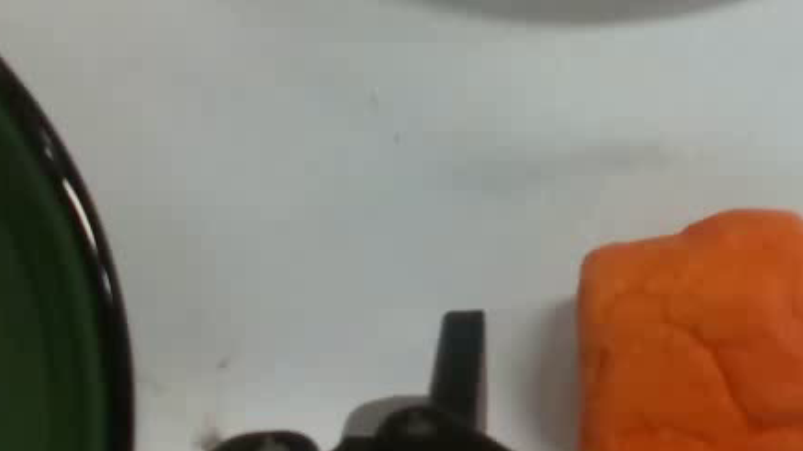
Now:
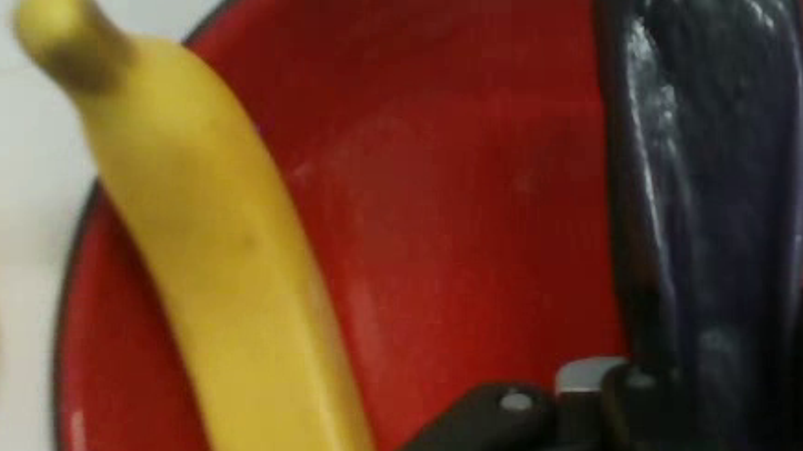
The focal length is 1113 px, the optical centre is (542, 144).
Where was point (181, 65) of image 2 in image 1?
out of view
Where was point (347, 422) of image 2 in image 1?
out of view
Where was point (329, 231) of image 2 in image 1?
out of view
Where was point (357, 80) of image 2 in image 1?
out of view
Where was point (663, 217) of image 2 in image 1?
out of view
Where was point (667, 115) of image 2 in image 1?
out of view
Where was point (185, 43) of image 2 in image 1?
out of view
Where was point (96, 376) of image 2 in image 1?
out of view
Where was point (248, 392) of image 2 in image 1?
out of view
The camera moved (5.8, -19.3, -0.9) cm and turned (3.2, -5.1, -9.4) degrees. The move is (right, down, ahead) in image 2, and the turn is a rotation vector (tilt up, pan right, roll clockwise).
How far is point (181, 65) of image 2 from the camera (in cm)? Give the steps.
In image 1: out of view, so can't triangulate
Estimated depth: about 24.7 cm
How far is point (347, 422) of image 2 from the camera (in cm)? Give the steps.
In image 1: out of view, so can't triangulate
Estimated depth: about 25.5 cm
